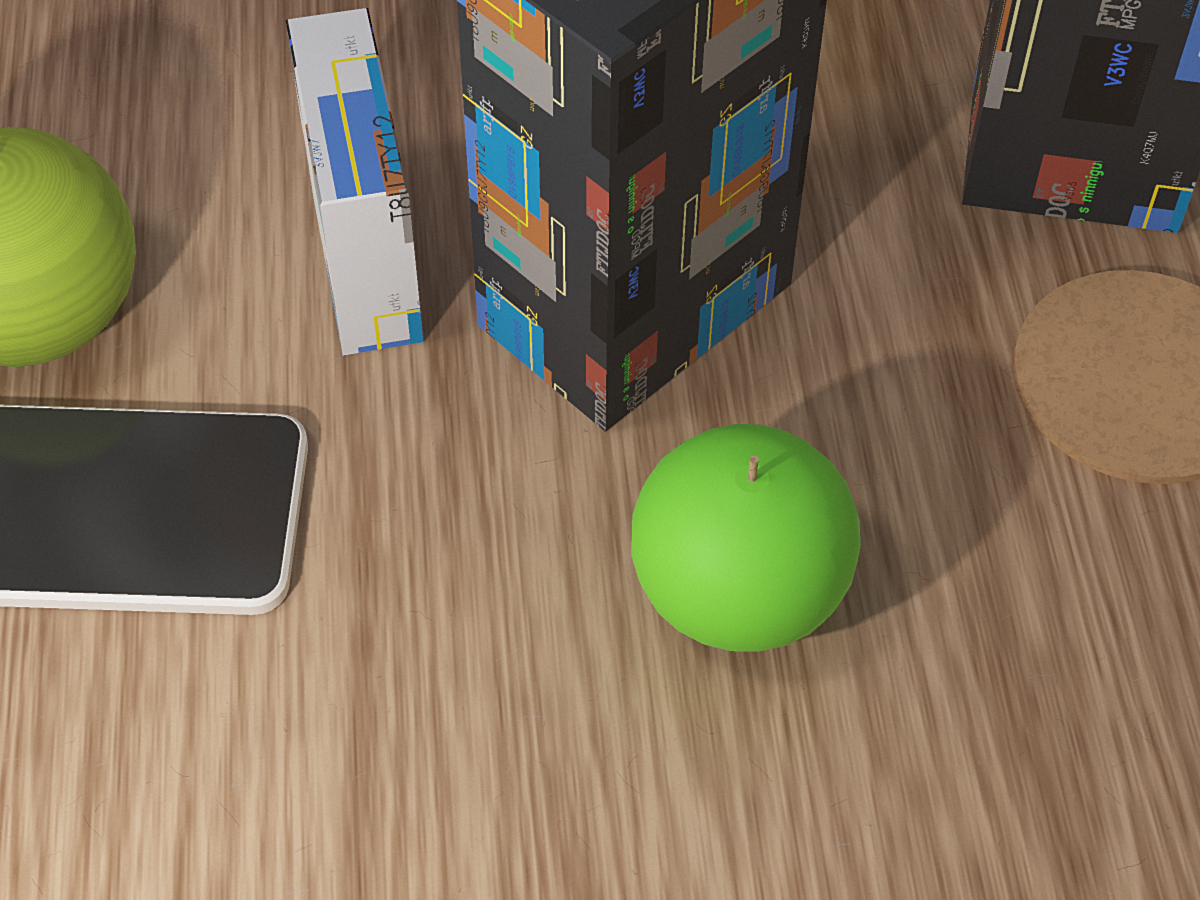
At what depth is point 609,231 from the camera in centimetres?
64.2

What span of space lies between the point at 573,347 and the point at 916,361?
0.125 meters

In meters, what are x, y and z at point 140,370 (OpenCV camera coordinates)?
(-0.158, -0.027, 0.741)

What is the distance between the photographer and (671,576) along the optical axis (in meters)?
0.641

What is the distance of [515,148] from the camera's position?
25.73 inches

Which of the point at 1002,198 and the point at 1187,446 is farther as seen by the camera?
the point at 1002,198

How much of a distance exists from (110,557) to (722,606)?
0.656ft

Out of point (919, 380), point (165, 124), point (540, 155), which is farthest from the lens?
point (165, 124)

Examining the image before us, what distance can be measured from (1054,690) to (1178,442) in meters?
0.106

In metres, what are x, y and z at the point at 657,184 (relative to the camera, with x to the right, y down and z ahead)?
(0.017, -0.080, 0.645)

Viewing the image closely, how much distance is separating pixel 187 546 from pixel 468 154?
0.154 metres

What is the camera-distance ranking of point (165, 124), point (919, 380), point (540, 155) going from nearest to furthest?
1. point (540, 155)
2. point (919, 380)
3. point (165, 124)

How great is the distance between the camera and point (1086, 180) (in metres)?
0.764

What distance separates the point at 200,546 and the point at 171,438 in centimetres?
4.5

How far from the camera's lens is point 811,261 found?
77.0 centimetres

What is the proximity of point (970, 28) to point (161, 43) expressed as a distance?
0.314m

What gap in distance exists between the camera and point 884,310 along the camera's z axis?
0.758 m

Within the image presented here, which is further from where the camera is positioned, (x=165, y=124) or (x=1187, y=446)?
(x=165, y=124)

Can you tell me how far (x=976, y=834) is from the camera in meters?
0.644

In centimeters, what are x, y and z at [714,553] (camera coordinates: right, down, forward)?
(3.4, 3.0, 63.2)

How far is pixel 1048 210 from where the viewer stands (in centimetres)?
78.0

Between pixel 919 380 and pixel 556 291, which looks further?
pixel 919 380

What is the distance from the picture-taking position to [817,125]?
80.8 centimetres
